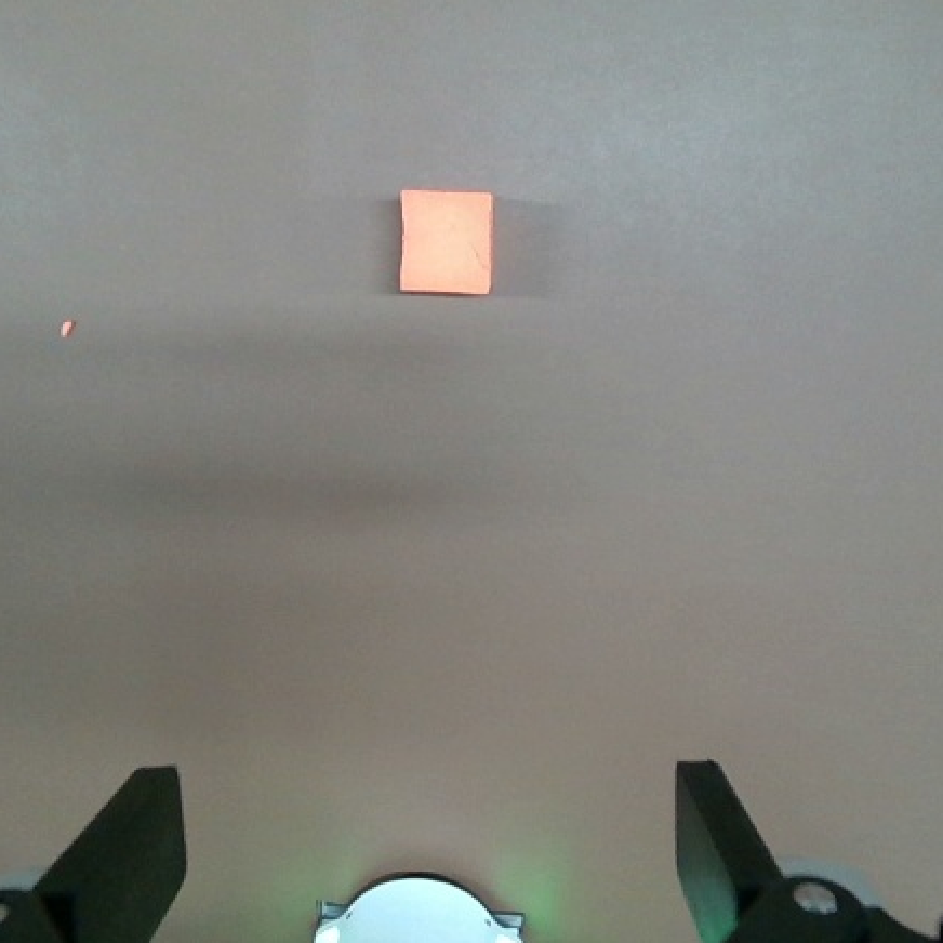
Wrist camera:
Operator: how wide the orange block near (x=448, y=228) is in m?
Robot: 0.061 m
